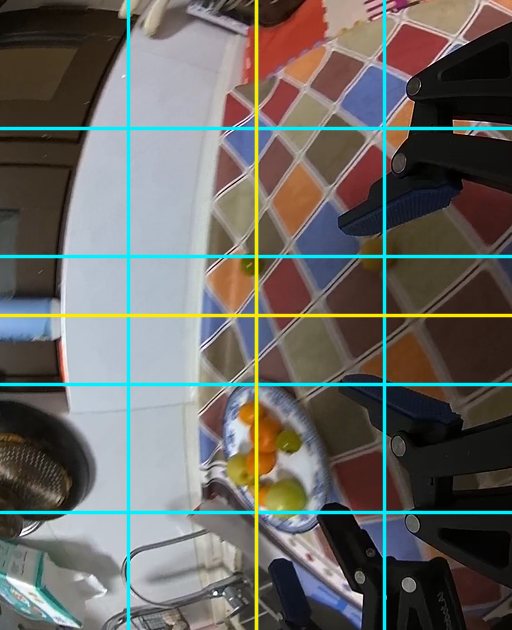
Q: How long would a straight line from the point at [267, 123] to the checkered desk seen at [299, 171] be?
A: 127 millimetres
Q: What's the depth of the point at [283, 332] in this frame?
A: 323 millimetres
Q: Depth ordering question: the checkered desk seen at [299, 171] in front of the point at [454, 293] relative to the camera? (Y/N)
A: N
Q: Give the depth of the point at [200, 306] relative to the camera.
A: 411 millimetres
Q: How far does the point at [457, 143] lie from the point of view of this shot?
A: 45 millimetres
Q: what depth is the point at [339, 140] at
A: 245 millimetres
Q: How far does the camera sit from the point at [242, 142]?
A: 369 millimetres
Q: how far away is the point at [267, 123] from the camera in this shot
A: 345 millimetres
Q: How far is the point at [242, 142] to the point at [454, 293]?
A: 358 millimetres
